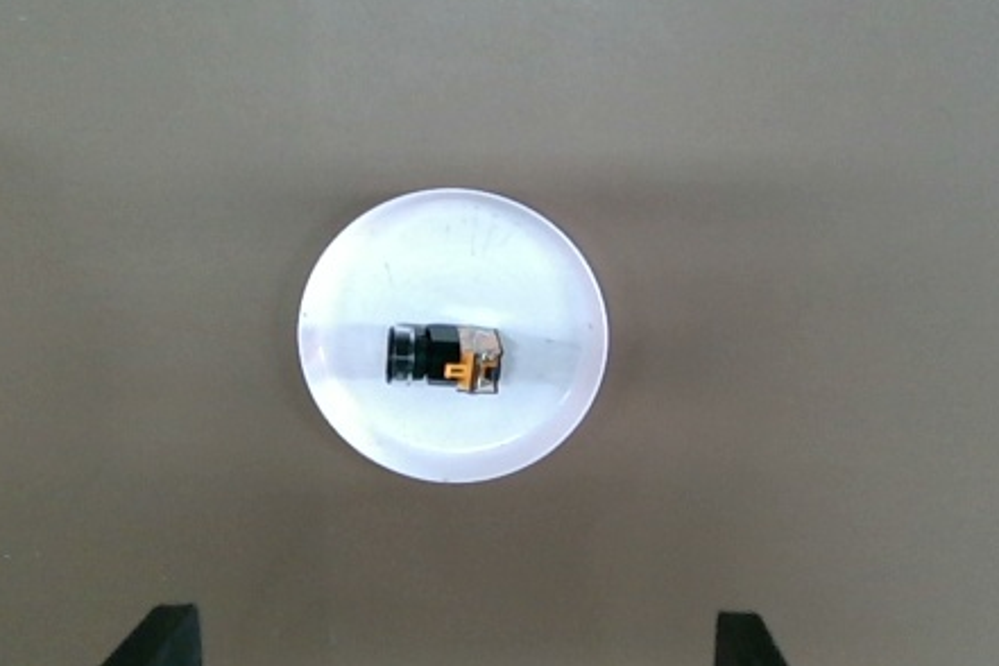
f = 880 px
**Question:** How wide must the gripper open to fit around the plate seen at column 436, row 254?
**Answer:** My estimate is 18.4 cm.

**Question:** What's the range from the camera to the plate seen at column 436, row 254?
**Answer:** The plate seen at column 436, row 254 sits about 52.7 cm away.

